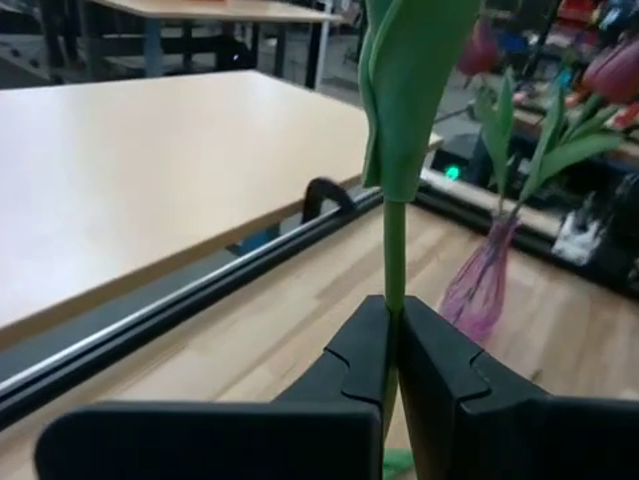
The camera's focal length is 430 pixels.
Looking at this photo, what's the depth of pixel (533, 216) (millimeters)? 763
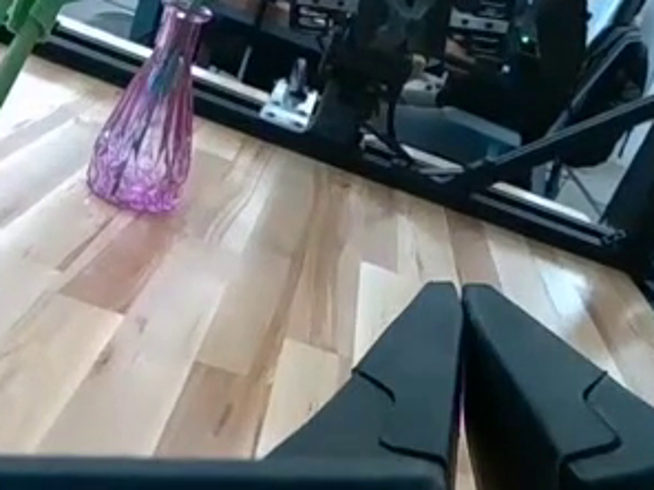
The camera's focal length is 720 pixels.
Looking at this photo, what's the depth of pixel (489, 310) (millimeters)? 92
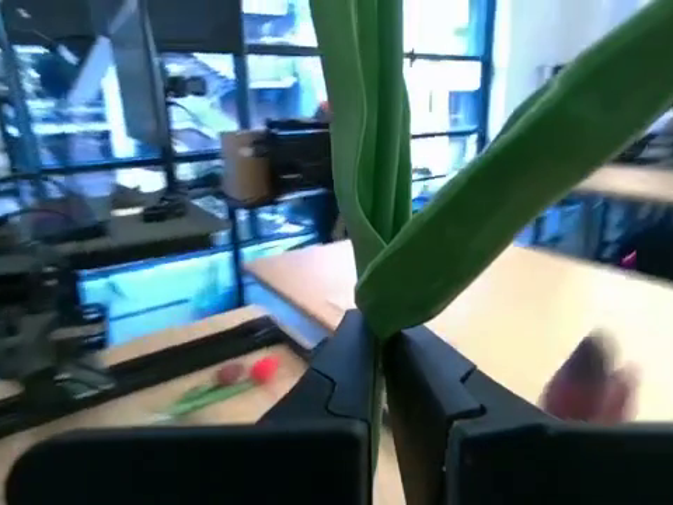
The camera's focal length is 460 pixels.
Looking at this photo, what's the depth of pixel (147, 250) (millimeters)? 1030
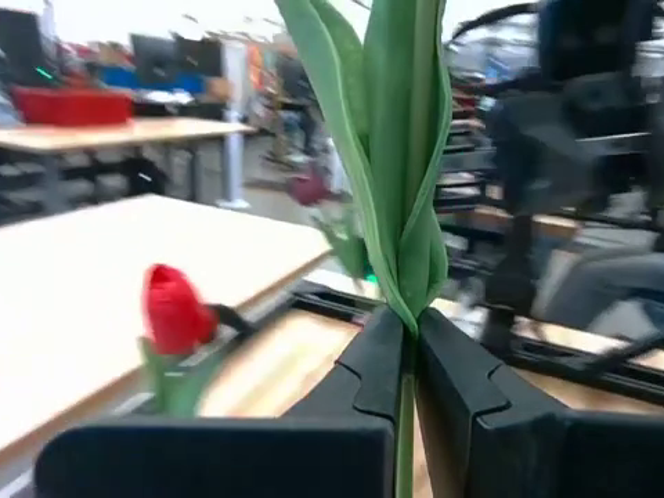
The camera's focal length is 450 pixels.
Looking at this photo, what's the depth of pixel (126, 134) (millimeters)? 2973
